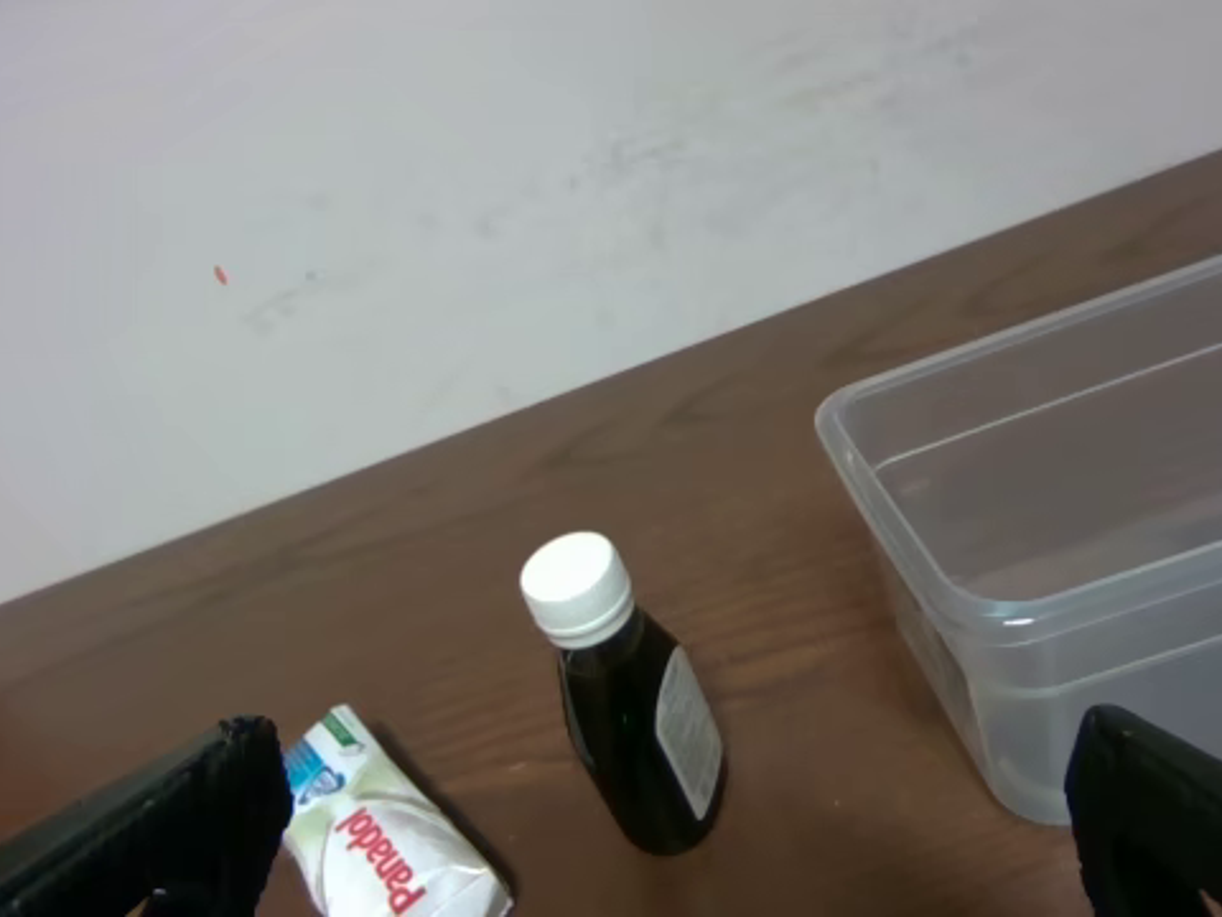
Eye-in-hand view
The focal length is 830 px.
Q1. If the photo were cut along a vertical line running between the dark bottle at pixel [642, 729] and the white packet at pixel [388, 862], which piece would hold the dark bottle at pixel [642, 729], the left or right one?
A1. right

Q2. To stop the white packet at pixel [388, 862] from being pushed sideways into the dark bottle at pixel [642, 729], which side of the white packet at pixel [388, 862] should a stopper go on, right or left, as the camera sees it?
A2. right

